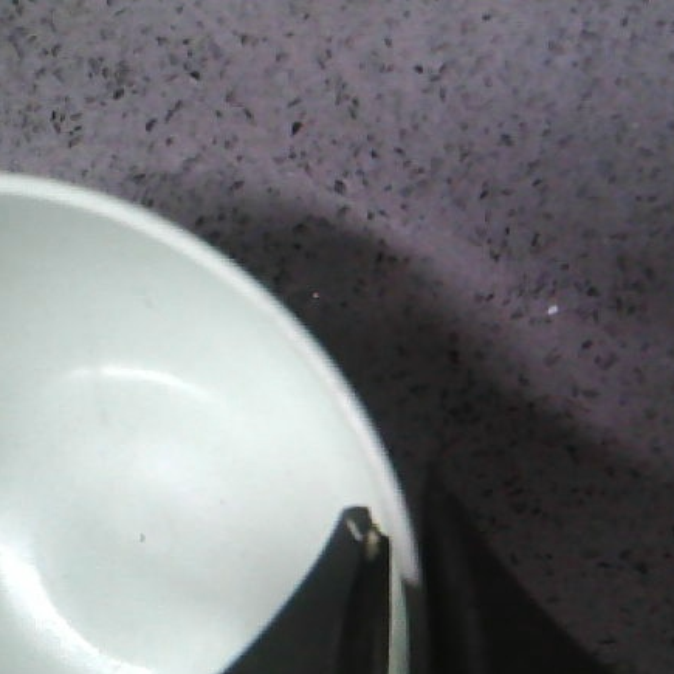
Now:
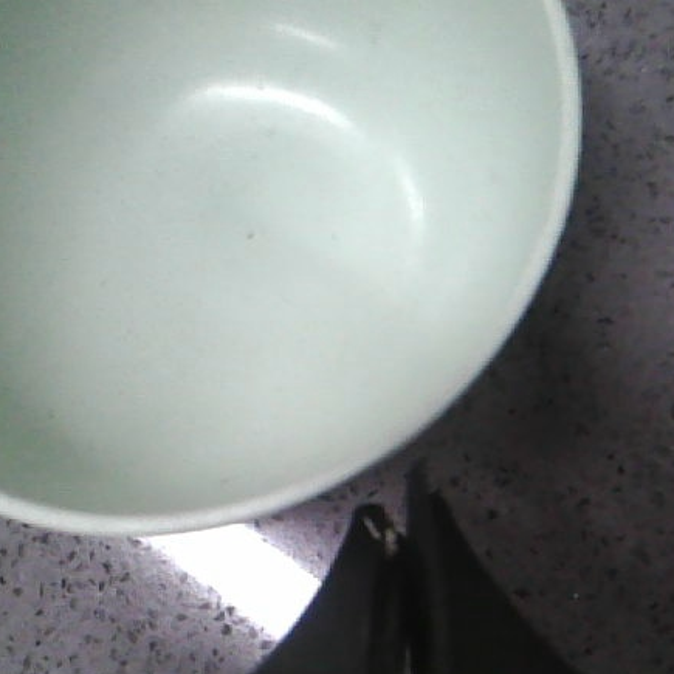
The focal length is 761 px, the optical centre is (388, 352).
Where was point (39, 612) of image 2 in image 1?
out of view
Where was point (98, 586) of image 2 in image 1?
out of view
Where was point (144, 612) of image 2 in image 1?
out of view
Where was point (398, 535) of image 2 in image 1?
on the gripper
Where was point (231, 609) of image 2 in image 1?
out of view
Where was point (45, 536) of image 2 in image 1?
out of view
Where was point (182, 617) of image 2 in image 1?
out of view
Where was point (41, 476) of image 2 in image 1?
out of view
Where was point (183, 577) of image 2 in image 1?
out of view
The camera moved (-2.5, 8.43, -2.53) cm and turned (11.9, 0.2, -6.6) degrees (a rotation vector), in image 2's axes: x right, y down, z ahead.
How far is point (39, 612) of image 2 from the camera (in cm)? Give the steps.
Match in image 1: out of view, so can't triangulate
Depth ≈ 16.7 cm
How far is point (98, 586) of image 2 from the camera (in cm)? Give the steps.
Match in image 1: out of view, so can't triangulate
Depth ≈ 16.7 cm
